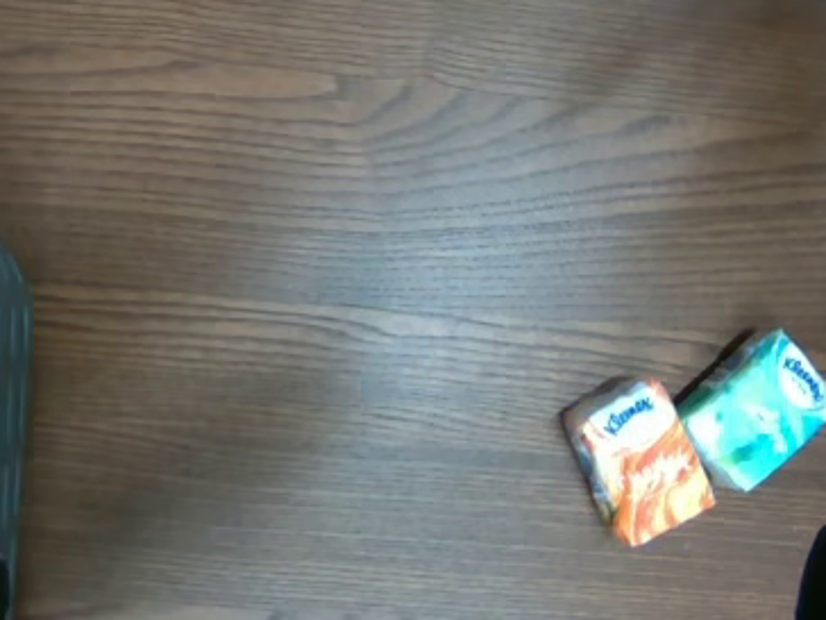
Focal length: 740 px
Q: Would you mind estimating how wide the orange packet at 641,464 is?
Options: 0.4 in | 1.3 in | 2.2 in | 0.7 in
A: 2.2 in
